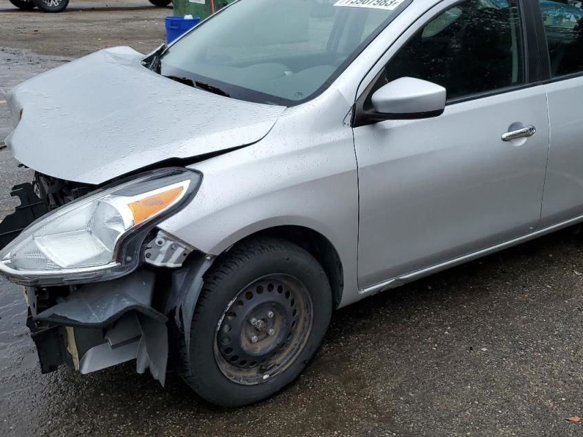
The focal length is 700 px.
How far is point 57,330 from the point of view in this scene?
2570 millimetres

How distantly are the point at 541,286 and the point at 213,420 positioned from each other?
217 cm

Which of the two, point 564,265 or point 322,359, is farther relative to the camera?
point 564,265

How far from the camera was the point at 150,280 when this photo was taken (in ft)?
8.35

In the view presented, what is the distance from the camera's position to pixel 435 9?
3245mm

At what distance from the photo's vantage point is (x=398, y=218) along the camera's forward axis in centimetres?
313

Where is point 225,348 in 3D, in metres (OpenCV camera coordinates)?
(-0.26, 0.51, 2.76)

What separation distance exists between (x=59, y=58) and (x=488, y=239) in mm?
9330

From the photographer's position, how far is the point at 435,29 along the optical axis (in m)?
3.27

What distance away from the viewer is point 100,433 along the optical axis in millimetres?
2769

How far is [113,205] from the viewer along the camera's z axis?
251 centimetres

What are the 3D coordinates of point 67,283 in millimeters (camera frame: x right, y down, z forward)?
(-769, 224, 2445)

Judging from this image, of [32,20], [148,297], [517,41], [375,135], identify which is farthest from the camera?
[32,20]

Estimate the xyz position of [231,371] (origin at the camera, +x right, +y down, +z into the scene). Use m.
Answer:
(-0.24, 0.62, 2.83)

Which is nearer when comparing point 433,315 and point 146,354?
point 146,354

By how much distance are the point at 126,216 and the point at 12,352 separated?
4.09ft

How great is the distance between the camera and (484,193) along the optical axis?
3416 mm

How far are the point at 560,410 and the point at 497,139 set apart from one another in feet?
4.25

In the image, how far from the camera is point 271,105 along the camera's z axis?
9.79 ft

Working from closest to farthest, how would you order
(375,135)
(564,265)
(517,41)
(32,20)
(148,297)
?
1. (148,297)
2. (375,135)
3. (517,41)
4. (564,265)
5. (32,20)

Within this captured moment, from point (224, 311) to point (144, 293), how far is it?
1.05 ft

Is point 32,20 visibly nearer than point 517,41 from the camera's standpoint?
No

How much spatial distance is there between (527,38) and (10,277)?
8.99 feet
